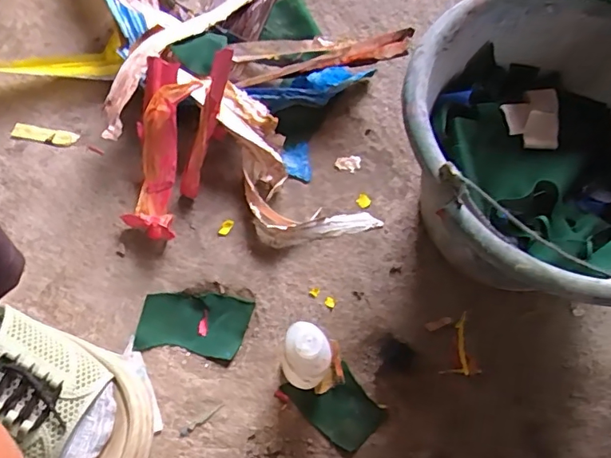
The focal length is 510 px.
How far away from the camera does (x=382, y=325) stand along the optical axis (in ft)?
1.482

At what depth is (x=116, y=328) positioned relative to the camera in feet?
1.442

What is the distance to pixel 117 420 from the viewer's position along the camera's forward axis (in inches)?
14.84

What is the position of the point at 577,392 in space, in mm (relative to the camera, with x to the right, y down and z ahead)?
(234, 141, 438)

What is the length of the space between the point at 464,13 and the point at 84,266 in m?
0.386

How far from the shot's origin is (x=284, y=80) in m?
0.536

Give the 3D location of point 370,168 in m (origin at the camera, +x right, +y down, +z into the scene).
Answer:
(0.066, -0.061, 0.517)

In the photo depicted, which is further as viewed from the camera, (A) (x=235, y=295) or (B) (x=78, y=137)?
(B) (x=78, y=137)

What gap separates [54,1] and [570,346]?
654mm

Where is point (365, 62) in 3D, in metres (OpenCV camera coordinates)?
(0.062, -0.173, 0.529)

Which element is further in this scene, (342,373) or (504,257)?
(342,373)

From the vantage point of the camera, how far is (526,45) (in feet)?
1.452

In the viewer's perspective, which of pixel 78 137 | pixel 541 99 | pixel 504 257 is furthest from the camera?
pixel 78 137

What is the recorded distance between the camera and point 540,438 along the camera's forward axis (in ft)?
1.374

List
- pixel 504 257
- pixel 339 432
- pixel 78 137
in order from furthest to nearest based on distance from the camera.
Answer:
pixel 78 137
pixel 339 432
pixel 504 257

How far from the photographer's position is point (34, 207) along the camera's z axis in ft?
1.557

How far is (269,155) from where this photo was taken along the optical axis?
48.7cm

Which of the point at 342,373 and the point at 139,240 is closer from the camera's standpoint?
the point at 342,373

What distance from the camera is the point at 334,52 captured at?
1.667 ft

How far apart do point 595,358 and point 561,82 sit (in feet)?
0.812

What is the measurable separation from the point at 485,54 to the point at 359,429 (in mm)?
332

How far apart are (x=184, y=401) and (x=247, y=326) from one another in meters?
0.080
